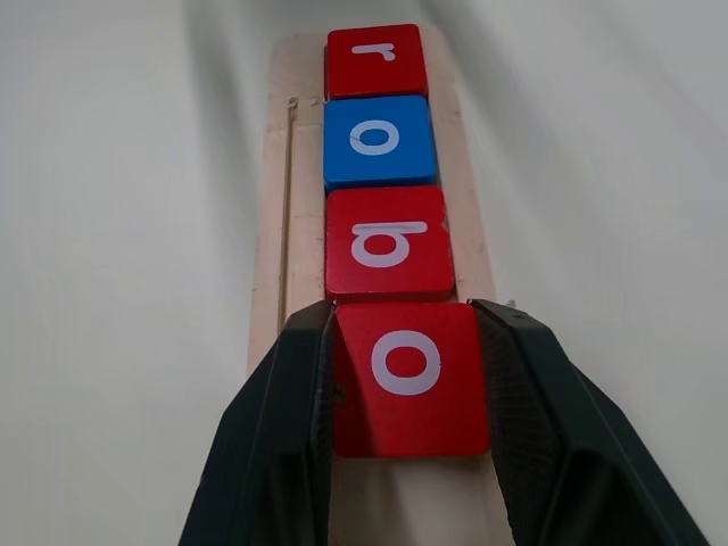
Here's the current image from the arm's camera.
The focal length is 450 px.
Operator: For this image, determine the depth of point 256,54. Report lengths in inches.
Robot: About 6.5 in.
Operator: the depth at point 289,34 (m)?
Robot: About 0.168 m.
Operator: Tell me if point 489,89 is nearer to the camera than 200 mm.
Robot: Yes.
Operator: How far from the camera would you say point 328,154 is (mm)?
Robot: About 126 mm.
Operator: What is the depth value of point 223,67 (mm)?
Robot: About 163 mm.
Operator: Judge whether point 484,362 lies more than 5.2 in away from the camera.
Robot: No.
